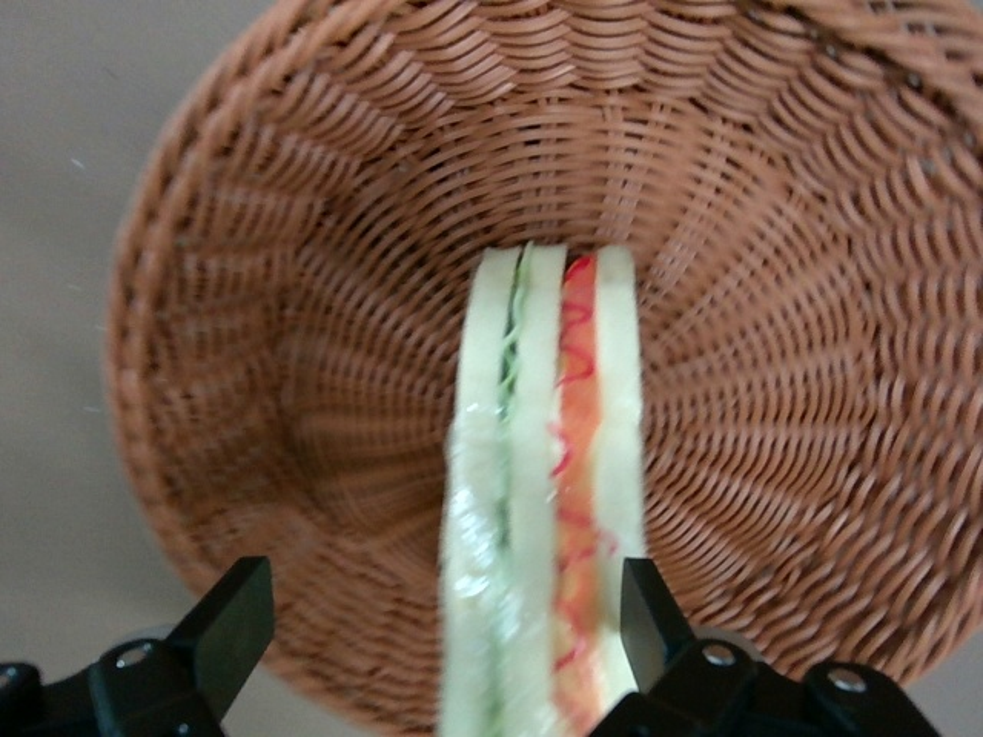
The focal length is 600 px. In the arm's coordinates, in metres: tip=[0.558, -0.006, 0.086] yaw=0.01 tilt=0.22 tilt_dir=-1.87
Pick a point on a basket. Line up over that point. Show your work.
Basket: at (776, 152)
Spot straight below the gripper: (451, 567)
Error right in the image: about 0.095 m
Error up in the image: about 0.105 m
Image right, in the arm's axes = (cos(yaw), sin(yaw)) = (cos(0.01), sin(0.01)) = (1.000, 0.010)
Image up, in the arm's axes = (-sin(yaw), cos(yaw)) = (-0.010, 1.000)
Move = error right * image right + error up * image up = 0.095 * (1.000, 0.010) + 0.105 * (-0.010, 1.000) = (0.094, 0.106) m
Goal = tip + move = (0.558, -0.006) + (0.094, 0.106) = (0.652, 0.100) m
Length of the move = sqrt(0.094^2 + 0.106^2) = 0.142 m
Lined up already (within 0.02 m)? 0.142 >= 0.02, so no
